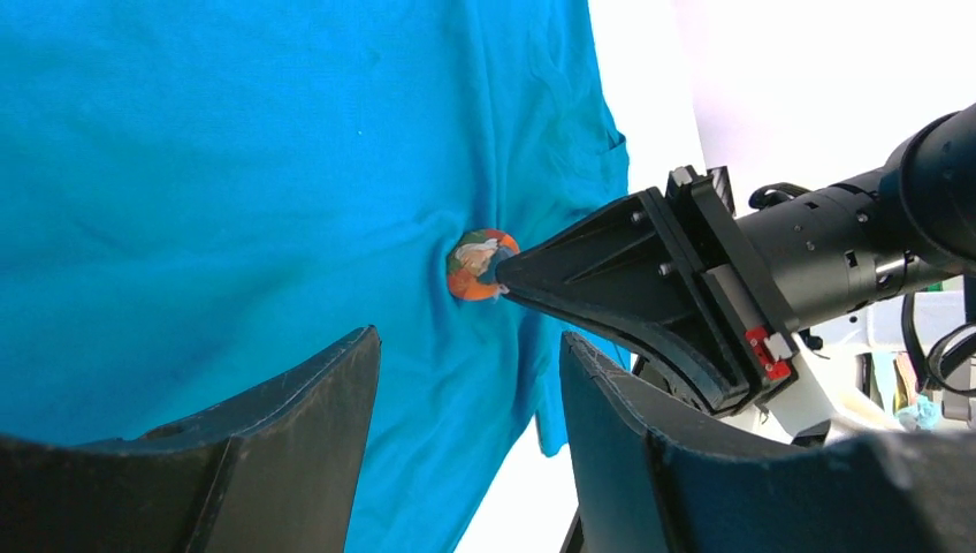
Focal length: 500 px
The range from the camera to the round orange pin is twenty-seven centimetres.
